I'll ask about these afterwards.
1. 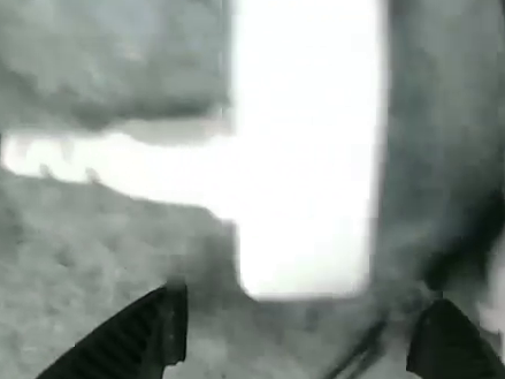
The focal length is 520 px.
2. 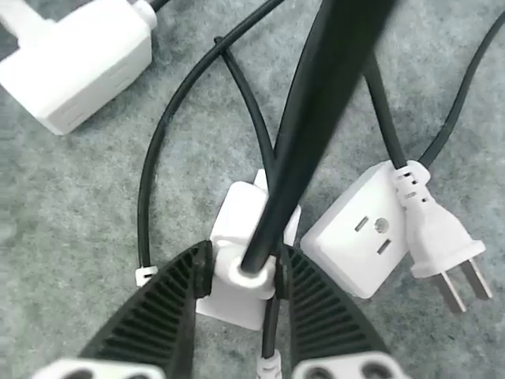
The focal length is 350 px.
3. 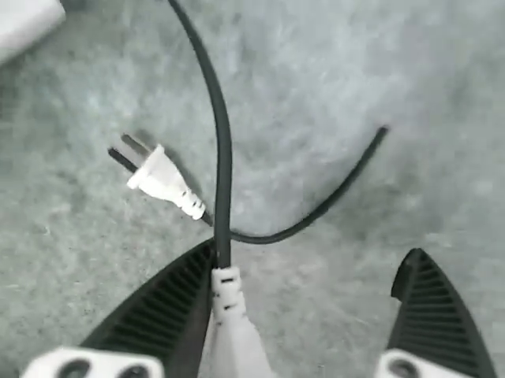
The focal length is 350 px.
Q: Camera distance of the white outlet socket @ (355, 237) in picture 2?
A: 0.160 m
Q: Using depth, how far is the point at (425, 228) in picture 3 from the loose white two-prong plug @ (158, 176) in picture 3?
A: 0.146 m
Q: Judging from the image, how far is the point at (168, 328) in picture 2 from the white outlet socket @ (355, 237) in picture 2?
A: 0.099 m
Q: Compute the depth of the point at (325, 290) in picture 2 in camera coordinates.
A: 0.099 m
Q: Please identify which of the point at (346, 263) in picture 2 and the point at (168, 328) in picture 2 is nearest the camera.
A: The point at (168, 328) in picture 2
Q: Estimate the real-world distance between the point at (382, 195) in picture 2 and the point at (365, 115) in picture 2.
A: 0.047 m
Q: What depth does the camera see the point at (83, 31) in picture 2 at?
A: 0.139 m
